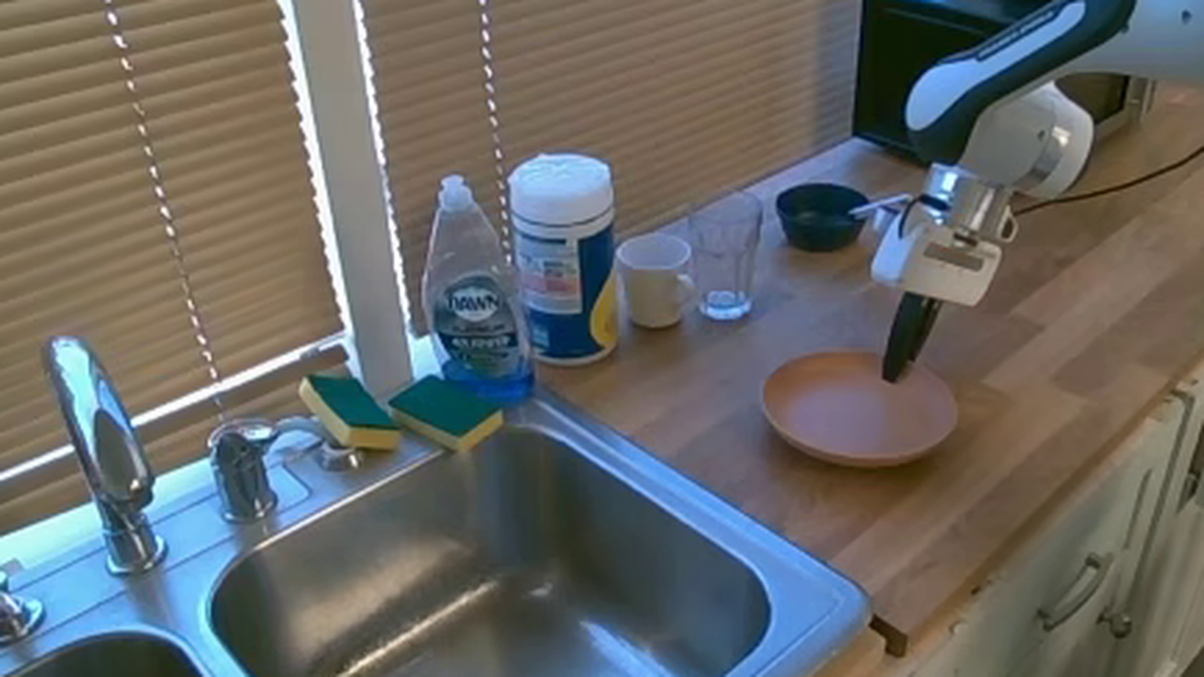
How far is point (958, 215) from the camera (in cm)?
110.9
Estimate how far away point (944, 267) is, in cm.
113.7
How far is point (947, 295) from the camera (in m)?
1.163
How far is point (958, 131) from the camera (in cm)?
98.8
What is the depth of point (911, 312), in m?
1.149
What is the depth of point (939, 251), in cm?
112.2
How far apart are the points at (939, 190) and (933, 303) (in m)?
0.123
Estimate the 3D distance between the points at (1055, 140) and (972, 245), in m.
0.160
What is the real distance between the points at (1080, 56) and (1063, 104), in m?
0.150
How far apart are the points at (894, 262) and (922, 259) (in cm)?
3.7
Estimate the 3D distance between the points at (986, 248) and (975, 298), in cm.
6.8
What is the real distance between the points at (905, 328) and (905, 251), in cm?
11.3
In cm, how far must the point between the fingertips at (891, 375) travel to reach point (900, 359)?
2.5
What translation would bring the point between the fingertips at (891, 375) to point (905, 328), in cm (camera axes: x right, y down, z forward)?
0.9, -5.1, -2.3
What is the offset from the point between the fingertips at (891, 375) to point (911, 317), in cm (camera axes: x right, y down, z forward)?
1.4, -6.2, -2.9
